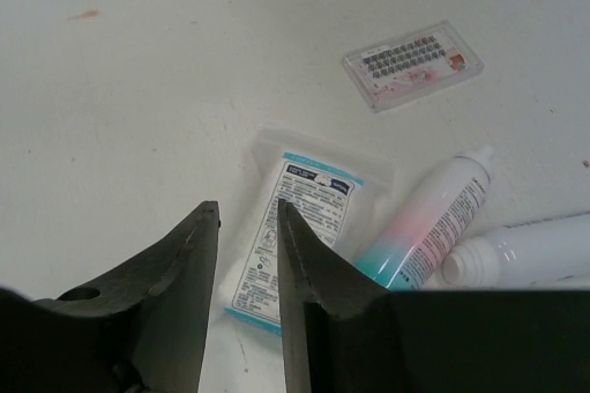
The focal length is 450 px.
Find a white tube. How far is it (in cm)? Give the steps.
Pixel: (531, 253)
Opposite edges: (535, 220), (546, 282)
Apparent size = √((546 − 535)² + (282 − 220)²) = 63 px
Real size ≈ 4.3 cm
Depth = focal length × real size / apparent size = 450 × 4.3 / 63 = 30.7 cm
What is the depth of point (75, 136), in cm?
38.0
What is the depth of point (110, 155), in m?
0.37
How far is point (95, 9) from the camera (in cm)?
44.8
